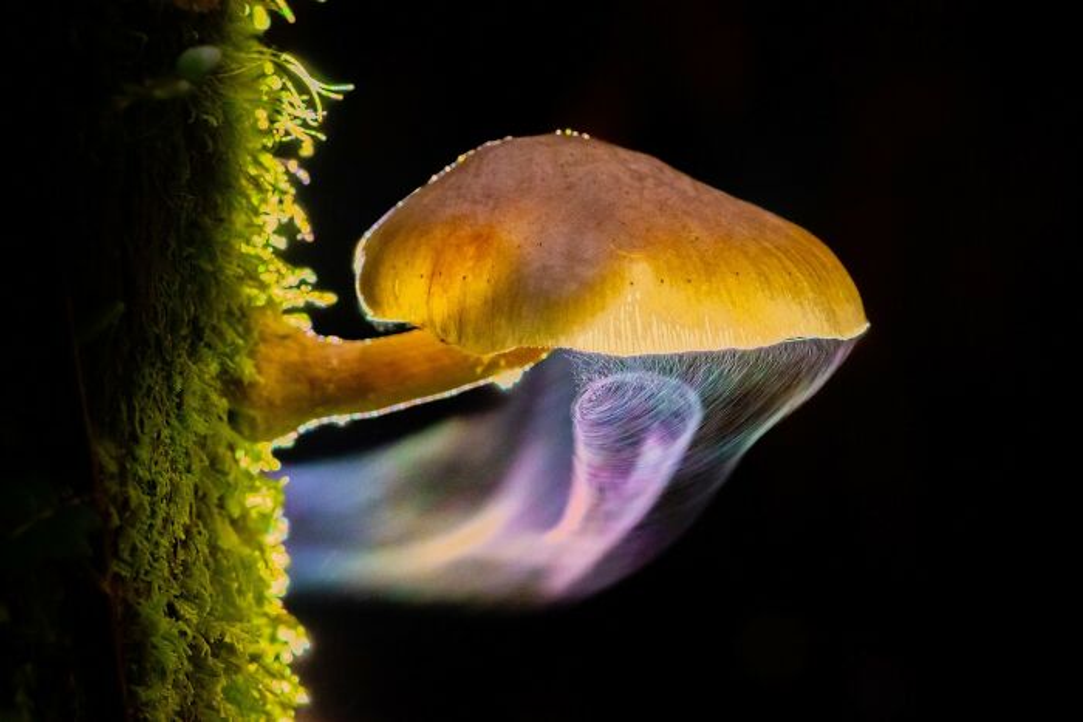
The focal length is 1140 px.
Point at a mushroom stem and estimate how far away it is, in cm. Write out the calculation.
Location: (356, 374)
Endpoints: (242, 390), (545, 353)
Size in the image = √((545 − 242)² + (390 − 353)²) = 305 px
Real size ≈ 2.9 cm
Depth = focal length × real size / size in the image = 1140 × 2.9 / 305 = 10.8 cm
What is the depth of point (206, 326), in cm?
10.0
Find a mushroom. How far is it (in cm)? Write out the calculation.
Location: (548, 280)
Endpoints: (260, 336), (808, 234)
Size in the image = √((808 − 260)² + (336 − 234)²) = 557 px
Real size ≈ 4.6 cm
Depth = focal length × real size / size in the image = 1140 × 4.6 / 557 = 9.4 cm
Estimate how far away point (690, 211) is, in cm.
9.6
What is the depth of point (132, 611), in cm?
8.7
